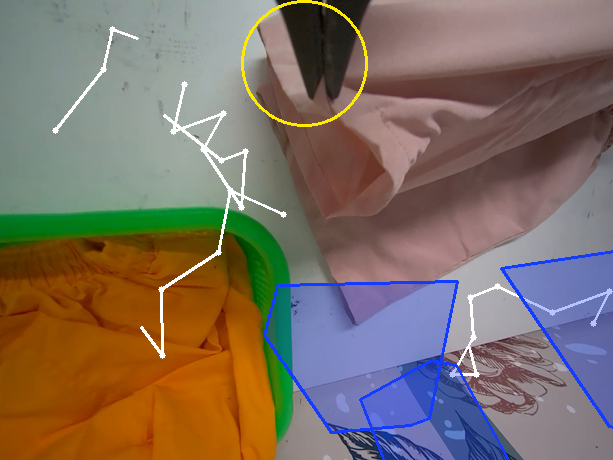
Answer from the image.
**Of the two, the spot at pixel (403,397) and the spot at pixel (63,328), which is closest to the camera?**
the spot at pixel (63,328)

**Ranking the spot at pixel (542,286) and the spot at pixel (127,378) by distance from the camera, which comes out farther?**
the spot at pixel (542,286)

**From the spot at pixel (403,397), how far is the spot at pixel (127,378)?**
approximately 14.4in

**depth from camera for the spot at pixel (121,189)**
approximately 10.9in

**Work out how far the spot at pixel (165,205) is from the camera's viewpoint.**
approximately 11.3in

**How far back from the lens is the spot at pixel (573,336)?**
approximately 18.8in

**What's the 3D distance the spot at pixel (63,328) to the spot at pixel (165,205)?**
approximately 5.3in

